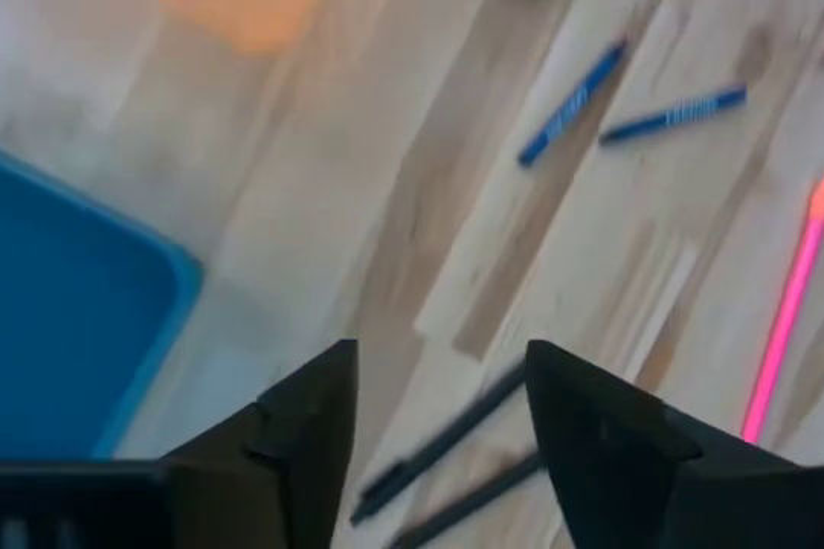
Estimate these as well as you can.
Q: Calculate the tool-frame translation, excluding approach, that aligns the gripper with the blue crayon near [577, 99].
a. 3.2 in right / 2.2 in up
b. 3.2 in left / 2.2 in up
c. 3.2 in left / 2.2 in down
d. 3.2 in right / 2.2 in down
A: a
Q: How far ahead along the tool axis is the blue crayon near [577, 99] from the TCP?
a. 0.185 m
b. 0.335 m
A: a
